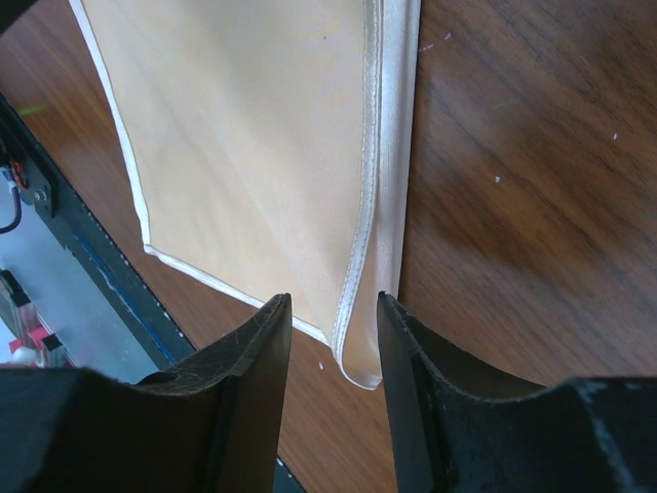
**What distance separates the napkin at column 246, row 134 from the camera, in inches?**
around 8.5 in

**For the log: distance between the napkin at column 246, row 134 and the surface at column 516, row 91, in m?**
around 0.136 m

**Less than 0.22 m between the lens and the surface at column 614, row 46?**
yes

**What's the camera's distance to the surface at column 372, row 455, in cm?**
around 28.1 cm

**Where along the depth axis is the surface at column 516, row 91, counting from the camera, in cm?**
around 13.1 cm

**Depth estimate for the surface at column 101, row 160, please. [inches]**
around 13.6 in

